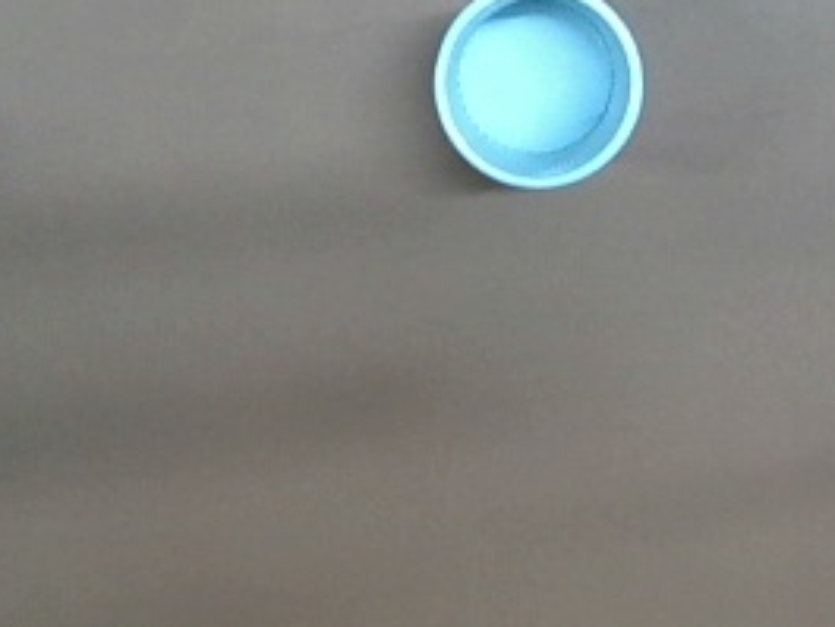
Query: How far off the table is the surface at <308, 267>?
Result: Its height is 0 millimeters.
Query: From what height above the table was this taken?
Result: It's 629 millimeters up.
